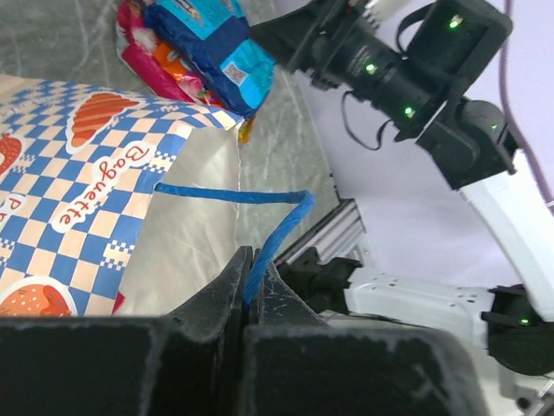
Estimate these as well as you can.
Q1. camera-to-surface at (404, 175) minus camera-to-surface at (131, 162), in inches? Answer in a sentence.
A1. My estimate is 21.9 in.

Q2. Which is closer to the camera if you compare the surface at (490, 72) and the surface at (115, 82)? Answer in a sentence.
A2. The surface at (115, 82) is nearer.

Q3. Taking depth into account, what's the distance between the surface at (115, 82) and the surface at (490, 72), in inches? Answer in a sentence.
A3. I'd say 22.5 in.

Q4. Measure how far the surface at (131, 162) and the surface at (404, 175) are from each other. In inches, please. Tell me briefly.
A4. 25.9 in

Q5. Give the depth of the surface at (345, 133) relative to the camera. In inches, please. Tell me briefly.
A5. Roughly 31.6 in from the viewpoint.

Q6. Tell me the distance from the viewpoint to the surface at (63, 19). In inches, please. Answer in a sentence.
A6. The depth is 17.2 in.

